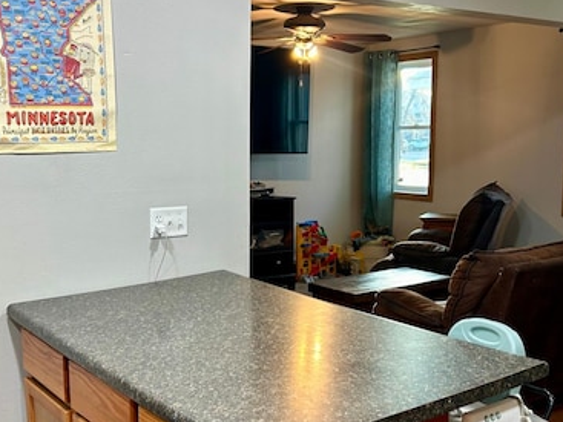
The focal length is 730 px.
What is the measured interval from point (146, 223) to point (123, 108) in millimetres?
422

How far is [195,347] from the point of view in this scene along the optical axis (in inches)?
74.4

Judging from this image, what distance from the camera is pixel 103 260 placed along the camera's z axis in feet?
8.46

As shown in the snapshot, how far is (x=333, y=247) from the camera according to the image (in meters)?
7.37

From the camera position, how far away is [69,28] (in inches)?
94.7

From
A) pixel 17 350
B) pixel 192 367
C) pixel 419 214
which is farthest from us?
pixel 419 214

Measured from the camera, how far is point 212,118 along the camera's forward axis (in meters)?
2.77

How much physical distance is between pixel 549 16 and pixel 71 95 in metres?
2.66

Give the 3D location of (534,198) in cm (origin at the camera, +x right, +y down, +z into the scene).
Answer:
(216, -10, 630)

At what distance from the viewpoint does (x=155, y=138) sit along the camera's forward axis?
2.64 metres

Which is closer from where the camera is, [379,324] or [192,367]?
[192,367]

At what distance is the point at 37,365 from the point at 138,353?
601mm

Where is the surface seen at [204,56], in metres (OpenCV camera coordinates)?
(-0.29, -0.57, 2.72)

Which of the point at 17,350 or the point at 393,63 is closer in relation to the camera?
the point at 17,350

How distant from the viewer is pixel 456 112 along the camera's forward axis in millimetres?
7041

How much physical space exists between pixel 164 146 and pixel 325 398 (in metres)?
1.41

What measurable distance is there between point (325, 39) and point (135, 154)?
3.23m

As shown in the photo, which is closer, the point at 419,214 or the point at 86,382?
the point at 86,382

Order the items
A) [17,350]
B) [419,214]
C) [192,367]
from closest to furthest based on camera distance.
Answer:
[192,367]
[17,350]
[419,214]

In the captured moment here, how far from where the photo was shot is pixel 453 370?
1714mm

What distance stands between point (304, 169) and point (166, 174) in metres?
4.85

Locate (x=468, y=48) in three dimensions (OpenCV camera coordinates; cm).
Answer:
(173, -150, 689)

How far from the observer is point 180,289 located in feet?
8.44
